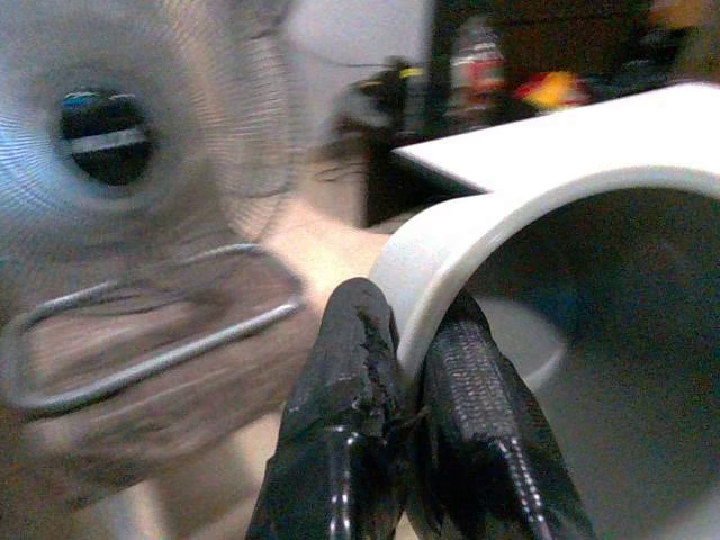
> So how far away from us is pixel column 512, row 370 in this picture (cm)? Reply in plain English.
The z-distance from the camera to pixel column 512, row 370 is 6.5 centimetres.
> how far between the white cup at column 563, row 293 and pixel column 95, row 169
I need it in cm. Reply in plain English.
The Euclidean distance from the white cup at column 563, row 293 to pixel column 95, row 169 measures 46.3 centimetres.
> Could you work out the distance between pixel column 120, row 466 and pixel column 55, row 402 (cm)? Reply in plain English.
The real-world distance between pixel column 120, row 466 and pixel column 55, row 402 is approximately 10.8 centimetres.
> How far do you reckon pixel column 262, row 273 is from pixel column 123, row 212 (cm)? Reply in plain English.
Straight-line distance, pixel column 262, row 273 to pixel column 123, row 212: 24.8 centimetres.
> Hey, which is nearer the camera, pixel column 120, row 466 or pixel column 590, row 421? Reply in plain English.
Of the two, pixel column 120, row 466 and pixel column 590, row 421, the one nearest the camera is pixel column 590, row 421.
